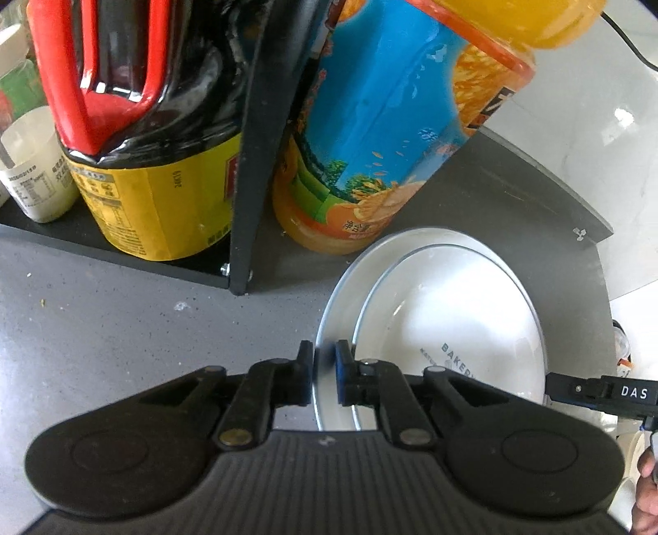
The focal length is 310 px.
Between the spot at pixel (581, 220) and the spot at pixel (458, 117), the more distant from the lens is the spot at pixel (581, 220).
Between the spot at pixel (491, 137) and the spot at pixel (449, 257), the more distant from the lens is the spot at pixel (491, 137).
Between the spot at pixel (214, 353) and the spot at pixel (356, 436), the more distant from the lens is the spot at pixel (214, 353).
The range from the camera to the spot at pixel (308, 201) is 0.176 m.
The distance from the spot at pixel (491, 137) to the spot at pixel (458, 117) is 0.251 m.
